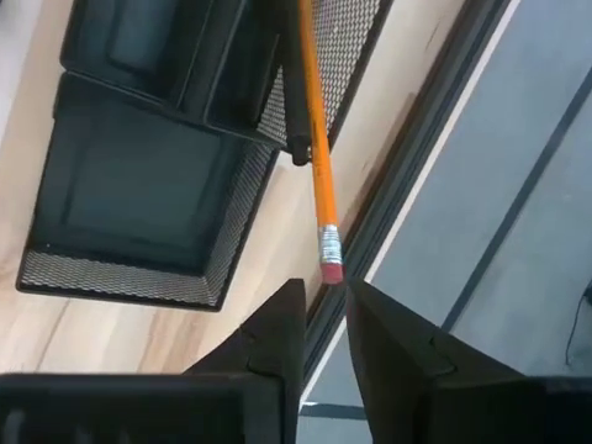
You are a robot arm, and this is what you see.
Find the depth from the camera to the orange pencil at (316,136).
0.5 feet

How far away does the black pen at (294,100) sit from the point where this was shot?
0.5 feet

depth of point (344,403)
5.7 feet

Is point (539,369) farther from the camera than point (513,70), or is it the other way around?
Point (539,369)

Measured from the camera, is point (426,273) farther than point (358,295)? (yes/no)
Yes

